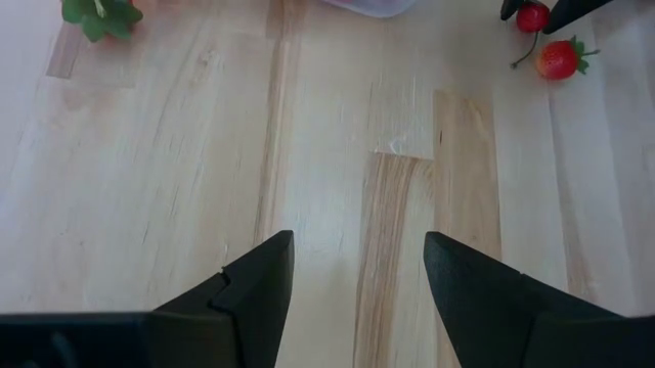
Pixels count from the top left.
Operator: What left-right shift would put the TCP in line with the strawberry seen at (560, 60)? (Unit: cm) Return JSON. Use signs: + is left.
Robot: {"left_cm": -14.7}
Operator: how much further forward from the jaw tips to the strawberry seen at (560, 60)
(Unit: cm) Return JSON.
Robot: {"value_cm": 14.4}
